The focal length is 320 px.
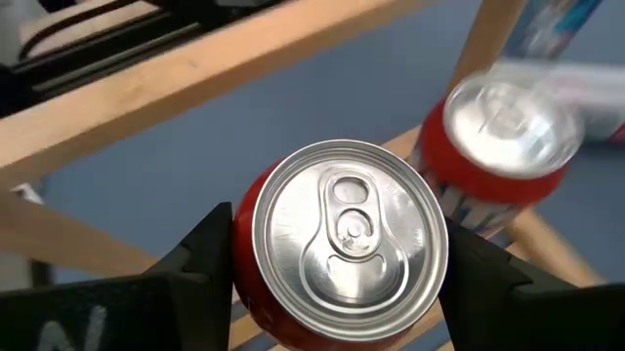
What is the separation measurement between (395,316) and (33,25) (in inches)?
19.77

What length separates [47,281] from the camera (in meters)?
0.239

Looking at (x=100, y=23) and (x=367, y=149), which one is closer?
(x=367, y=149)

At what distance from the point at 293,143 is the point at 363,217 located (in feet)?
0.689

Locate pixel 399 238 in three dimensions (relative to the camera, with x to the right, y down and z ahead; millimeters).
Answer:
(23, 17, 85)

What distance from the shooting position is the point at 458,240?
0.084 metres

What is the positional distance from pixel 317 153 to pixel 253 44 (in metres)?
0.048

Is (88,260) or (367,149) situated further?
(88,260)

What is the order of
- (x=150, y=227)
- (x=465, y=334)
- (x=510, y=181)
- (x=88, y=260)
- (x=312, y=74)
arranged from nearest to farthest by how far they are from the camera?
(x=465, y=334) → (x=510, y=181) → (x=88, y=260) → (x=150, y=227) → (x=312, y=74)

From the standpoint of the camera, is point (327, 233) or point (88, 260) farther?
point (88, 260)

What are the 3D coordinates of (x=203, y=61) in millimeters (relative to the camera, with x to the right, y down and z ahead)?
(-37, -39, 106)

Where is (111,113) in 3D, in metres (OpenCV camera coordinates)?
(-0.063, -0.020, 0.098)

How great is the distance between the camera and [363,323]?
0.075 metres

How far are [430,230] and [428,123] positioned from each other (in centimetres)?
7.2

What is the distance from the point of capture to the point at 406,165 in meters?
0.094

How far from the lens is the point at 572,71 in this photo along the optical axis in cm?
23.9

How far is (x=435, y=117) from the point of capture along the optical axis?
0.459ft

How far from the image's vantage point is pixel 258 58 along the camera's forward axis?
4.26 inches

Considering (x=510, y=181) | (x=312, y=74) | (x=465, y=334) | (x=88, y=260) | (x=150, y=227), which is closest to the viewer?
(x=465, y=334)

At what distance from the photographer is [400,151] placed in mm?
264

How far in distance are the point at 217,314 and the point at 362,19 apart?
0.358 feet

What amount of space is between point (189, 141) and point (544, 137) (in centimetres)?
27.1

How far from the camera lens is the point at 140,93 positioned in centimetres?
10.1
